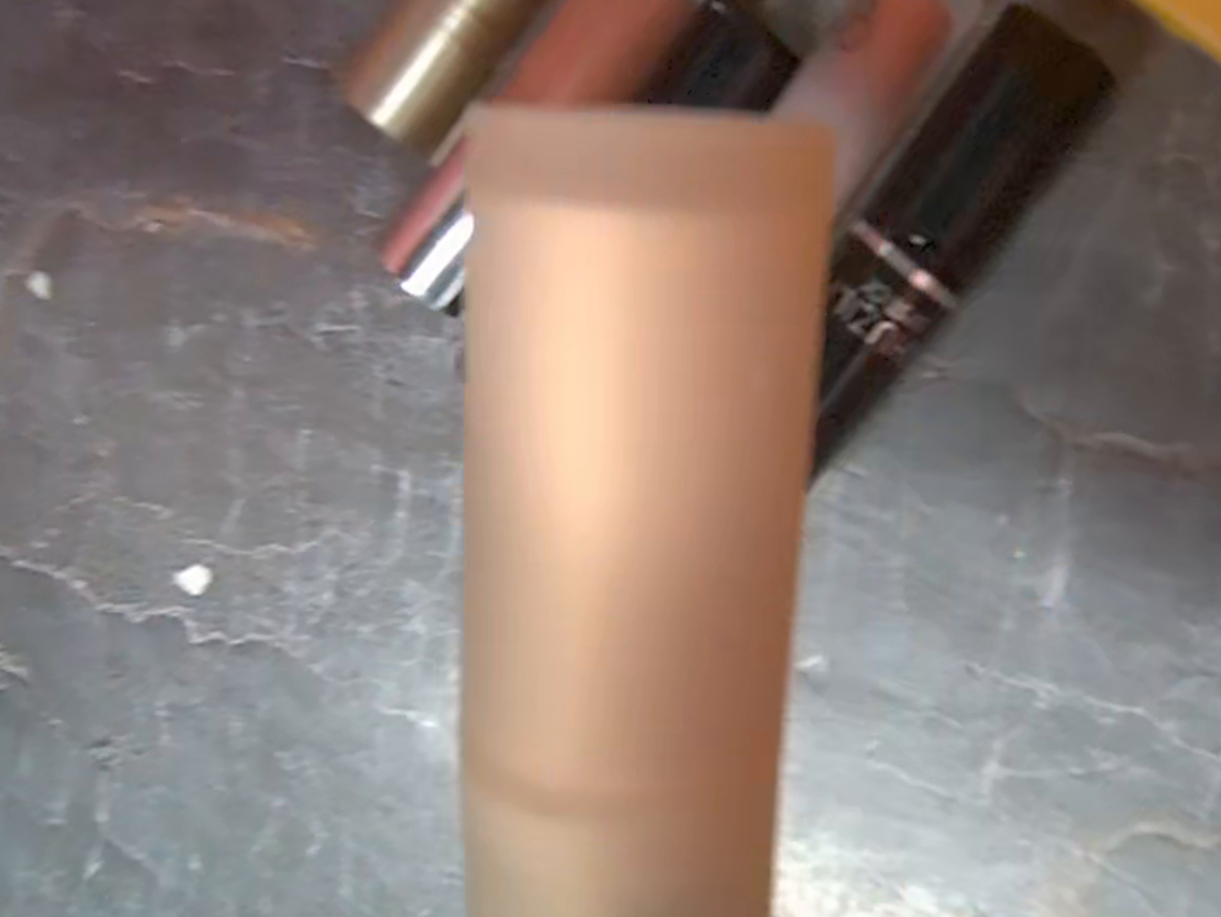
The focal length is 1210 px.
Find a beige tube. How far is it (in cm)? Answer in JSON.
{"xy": [654, 219], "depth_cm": 6.1}
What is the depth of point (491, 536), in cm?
7.0
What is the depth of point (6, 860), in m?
0.299
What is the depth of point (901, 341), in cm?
18.7
